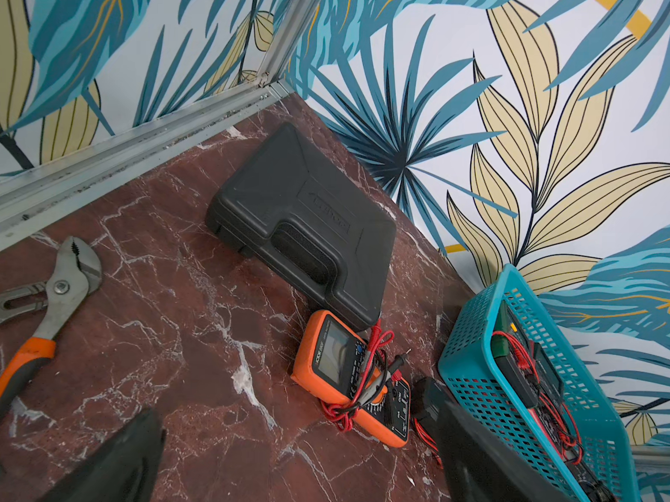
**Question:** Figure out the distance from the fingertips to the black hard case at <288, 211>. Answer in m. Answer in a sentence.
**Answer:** Measured at the fingertips, my distance to the black hard case at <288, 211> is 0.258 m.

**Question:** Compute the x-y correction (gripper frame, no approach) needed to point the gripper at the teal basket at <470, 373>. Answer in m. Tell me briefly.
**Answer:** Move 0.240 m to the right and 0.233 m down.

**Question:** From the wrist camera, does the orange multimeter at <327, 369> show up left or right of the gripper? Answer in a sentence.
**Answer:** Horizontally, the orange multimeter at <327, 369> is offset from the gripper to the right.

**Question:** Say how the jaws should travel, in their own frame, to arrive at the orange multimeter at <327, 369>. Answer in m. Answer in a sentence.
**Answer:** Move 0.029 m to the right, 0.147 m down and 0.155 m forward.

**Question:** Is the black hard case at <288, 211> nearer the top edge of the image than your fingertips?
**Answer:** Yes.

